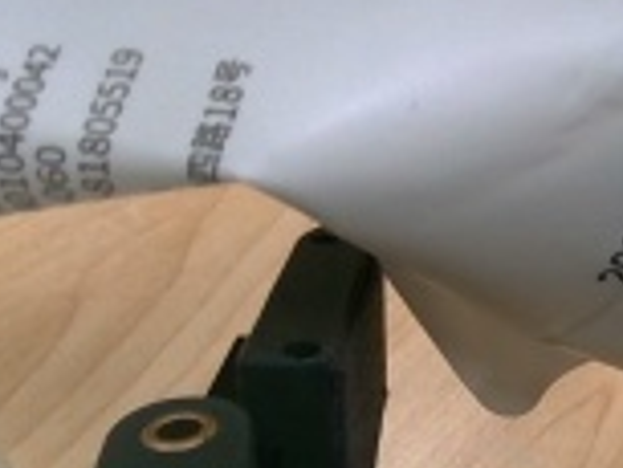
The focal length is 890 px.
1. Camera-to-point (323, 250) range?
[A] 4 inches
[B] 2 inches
[A]
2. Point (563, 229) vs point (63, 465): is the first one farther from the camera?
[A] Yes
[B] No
[B]
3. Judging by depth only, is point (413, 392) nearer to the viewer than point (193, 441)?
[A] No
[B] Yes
[A]
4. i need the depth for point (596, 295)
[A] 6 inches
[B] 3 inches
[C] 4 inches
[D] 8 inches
[B]
